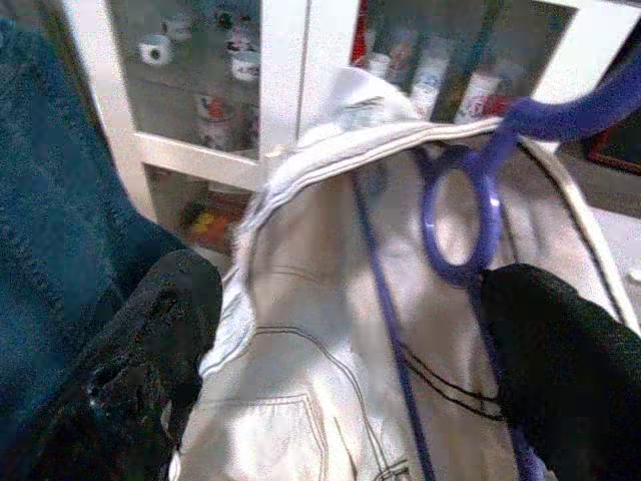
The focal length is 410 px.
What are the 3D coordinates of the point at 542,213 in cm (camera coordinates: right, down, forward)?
(6.1, -0.6, 11.0)

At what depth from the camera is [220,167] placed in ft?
2.388

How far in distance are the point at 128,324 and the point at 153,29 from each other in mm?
728

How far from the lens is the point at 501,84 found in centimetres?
55.8

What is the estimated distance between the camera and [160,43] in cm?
68.7

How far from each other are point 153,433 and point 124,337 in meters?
0.017

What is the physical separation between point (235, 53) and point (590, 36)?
0.498 m

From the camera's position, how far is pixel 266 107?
0.580 meters

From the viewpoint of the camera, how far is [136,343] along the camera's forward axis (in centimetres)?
6.4

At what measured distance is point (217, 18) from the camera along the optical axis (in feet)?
2.043

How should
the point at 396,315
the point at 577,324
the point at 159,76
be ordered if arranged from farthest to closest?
the point at 159,76 → the point at 396,315 → the point at 577,324

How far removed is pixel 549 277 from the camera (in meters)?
0.082

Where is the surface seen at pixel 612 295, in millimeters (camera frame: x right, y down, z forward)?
(70, 14, 96)

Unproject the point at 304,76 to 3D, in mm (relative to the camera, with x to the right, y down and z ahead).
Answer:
(-22, -214, 536)

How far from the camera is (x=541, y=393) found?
7.7 cm

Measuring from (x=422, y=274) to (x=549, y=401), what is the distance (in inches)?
2.25

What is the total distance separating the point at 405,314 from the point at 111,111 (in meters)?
0.717

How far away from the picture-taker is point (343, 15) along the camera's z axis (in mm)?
477

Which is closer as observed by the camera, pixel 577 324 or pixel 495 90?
pixel 577 324

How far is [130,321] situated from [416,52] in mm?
591

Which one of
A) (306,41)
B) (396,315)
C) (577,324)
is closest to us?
(577,324)

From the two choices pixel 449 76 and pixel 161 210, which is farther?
pixel 161 210

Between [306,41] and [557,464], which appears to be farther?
[306,41]
